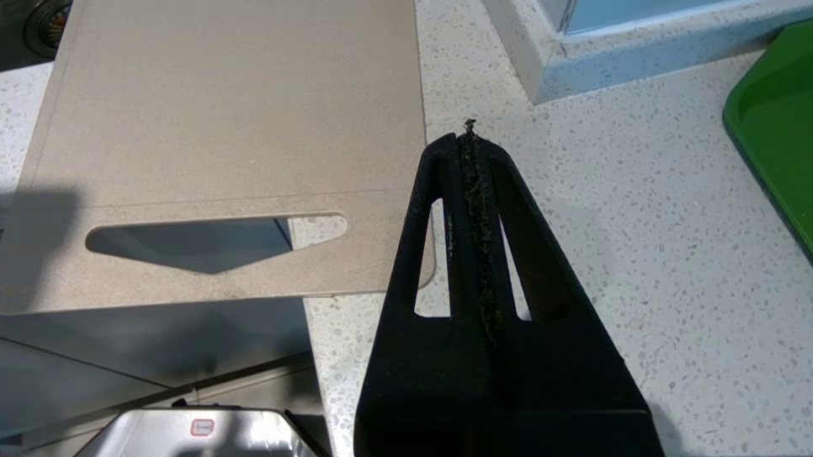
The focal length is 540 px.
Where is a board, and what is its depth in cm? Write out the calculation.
Position in the image: (234, 78)
Endpoints: (43, 97), (419, 75)
Span in pixels = √((419 − 43)² + (97 − 75)²) = 377 px
Actual span ≈ 24.2 cm
Distance = focal length × actual span ÷ span in pixels = 540 × 24.2 ÷ 377 = 34.7 cm
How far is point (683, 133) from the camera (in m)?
0.334
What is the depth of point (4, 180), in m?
0.324
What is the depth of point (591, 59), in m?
0.319
